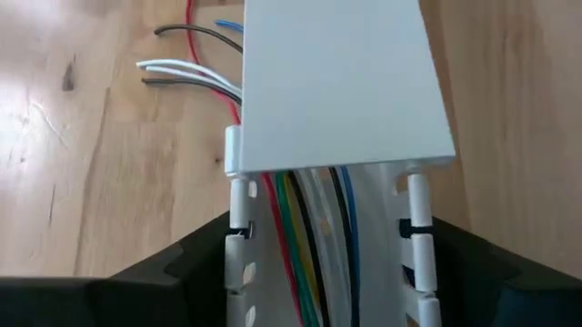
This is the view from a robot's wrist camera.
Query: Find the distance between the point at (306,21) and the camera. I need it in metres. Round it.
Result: 0.09 m.
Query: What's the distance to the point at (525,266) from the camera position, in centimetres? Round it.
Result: Looks like 6 cm.
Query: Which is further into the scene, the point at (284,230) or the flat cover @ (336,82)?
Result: I think the point at (284,230).
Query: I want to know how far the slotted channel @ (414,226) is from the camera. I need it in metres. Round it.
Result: It's roughly 0.08 m from the lens.
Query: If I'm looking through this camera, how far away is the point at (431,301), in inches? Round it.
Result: Around 3 in.
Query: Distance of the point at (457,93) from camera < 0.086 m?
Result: no
